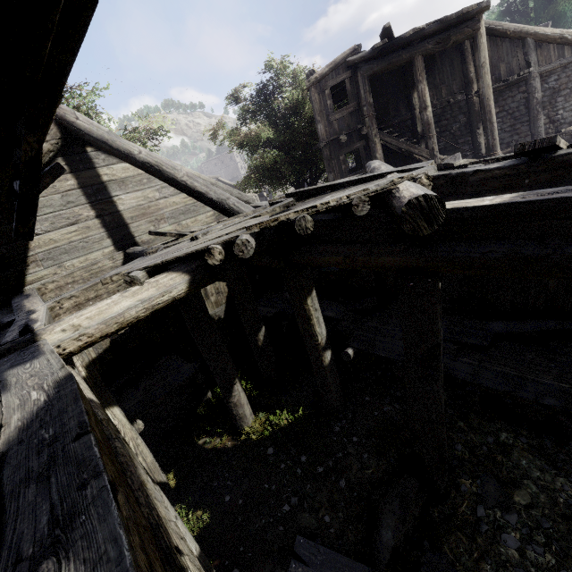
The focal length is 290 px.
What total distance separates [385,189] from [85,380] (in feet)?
17.7

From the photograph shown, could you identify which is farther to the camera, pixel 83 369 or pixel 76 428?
pixel 83 369

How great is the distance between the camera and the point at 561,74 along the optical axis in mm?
12602

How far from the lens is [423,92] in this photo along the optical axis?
12000 millimetres

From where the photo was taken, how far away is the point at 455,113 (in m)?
13.9

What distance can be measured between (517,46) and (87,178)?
1786 cm

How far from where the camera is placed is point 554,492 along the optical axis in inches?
216

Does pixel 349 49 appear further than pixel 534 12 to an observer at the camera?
No

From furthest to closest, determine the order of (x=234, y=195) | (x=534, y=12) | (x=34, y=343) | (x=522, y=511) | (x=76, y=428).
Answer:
1. (x=534, y=12)
2. (x=234, y=195)
3. (x=522, y=511)
4. (x=34, y=343)
5. (x=76, y=428)

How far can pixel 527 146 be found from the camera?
13.7ft

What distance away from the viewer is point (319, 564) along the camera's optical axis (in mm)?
5098

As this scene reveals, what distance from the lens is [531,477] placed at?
18.9 feet

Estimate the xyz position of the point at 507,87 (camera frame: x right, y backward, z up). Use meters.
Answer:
(10.12, -13.09, 9.10)

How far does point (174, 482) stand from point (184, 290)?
5.90 metres

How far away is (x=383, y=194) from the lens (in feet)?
13.5

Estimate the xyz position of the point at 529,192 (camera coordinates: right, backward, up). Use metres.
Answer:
(2.46, -2.89, 0.94)

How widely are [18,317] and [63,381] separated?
335 cm

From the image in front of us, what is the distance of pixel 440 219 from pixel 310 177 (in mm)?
21539

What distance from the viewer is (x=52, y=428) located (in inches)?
56.2

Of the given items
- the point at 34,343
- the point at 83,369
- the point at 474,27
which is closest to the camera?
the point at 34,343

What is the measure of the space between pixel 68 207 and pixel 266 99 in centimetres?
1667

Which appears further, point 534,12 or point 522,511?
point 534,12

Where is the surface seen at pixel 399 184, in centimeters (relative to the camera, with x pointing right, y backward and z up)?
(137, -348, 123)
